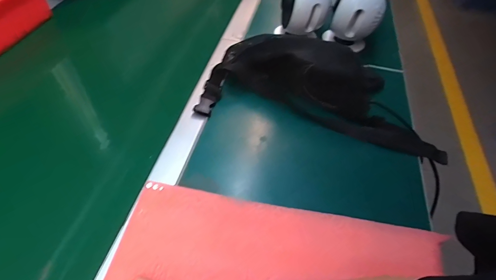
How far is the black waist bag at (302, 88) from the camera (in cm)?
51.5
